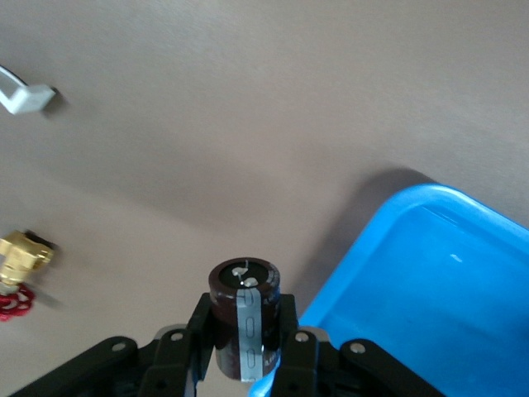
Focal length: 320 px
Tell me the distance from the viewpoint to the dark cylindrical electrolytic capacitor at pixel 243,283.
13.3 cm.
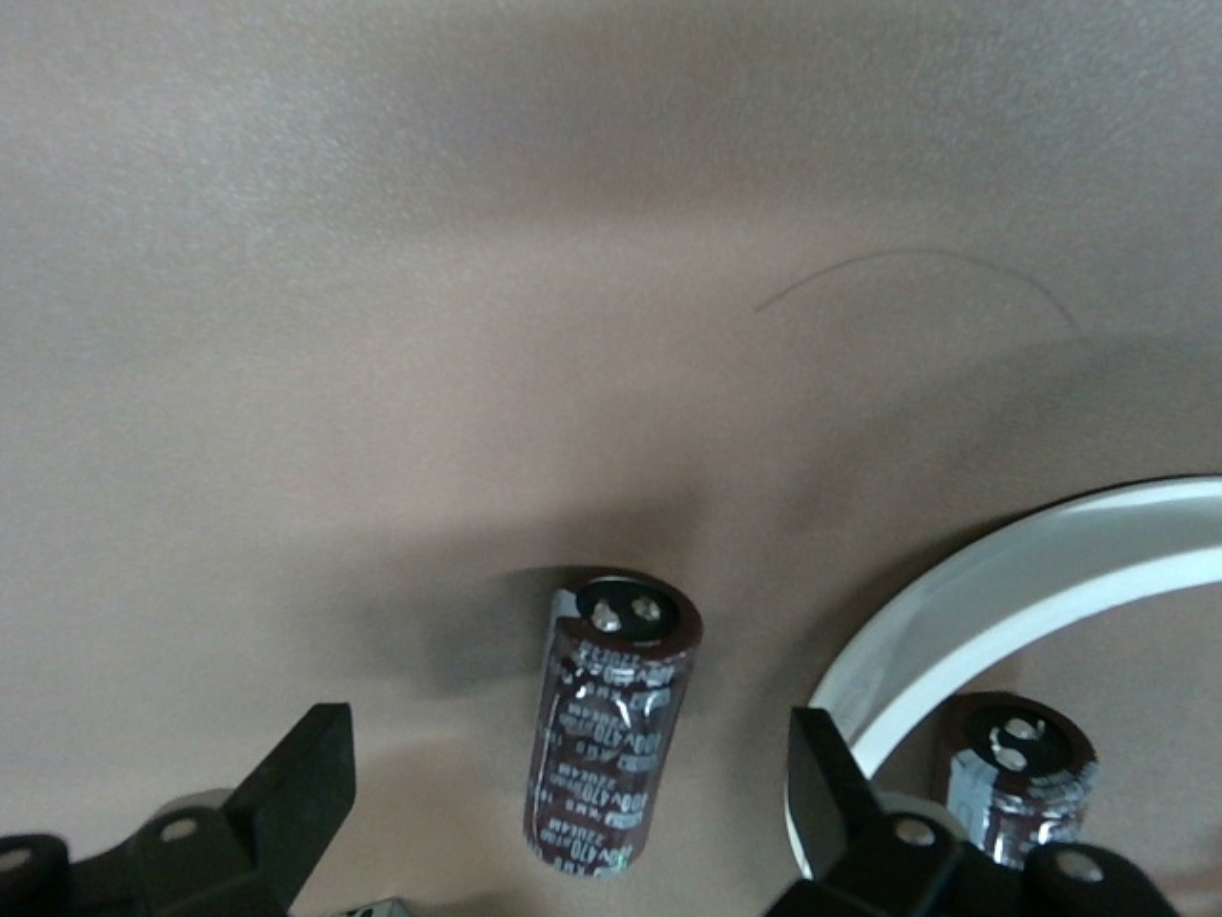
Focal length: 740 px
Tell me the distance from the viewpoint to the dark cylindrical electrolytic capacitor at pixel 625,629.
14.2 cm.
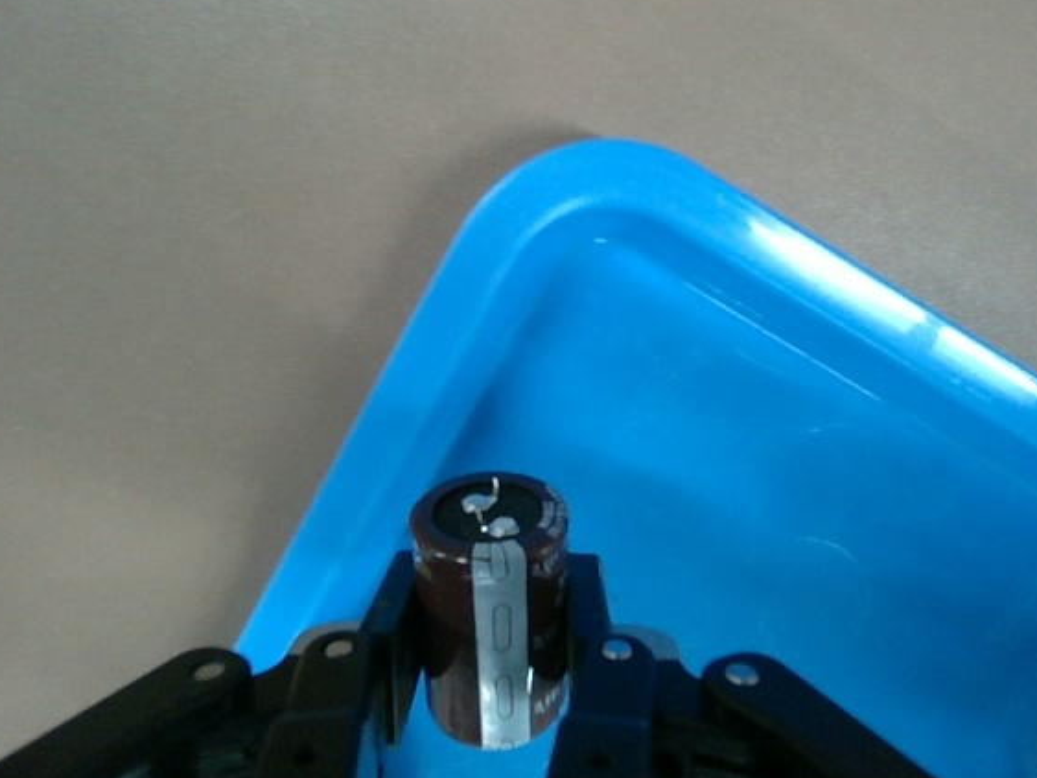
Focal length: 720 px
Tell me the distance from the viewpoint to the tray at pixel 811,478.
19.3 cm.
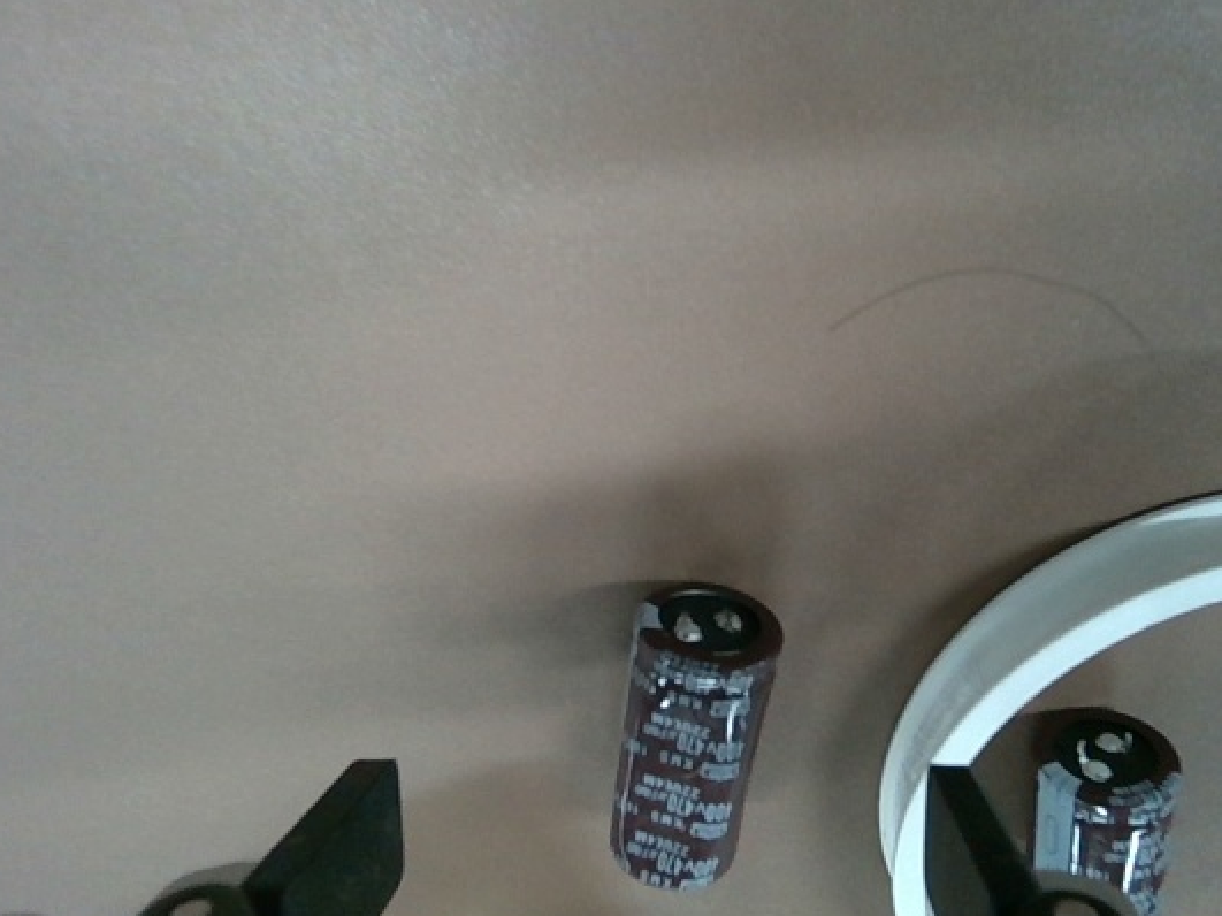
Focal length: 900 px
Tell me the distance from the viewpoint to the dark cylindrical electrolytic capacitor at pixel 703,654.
17.1 cm.
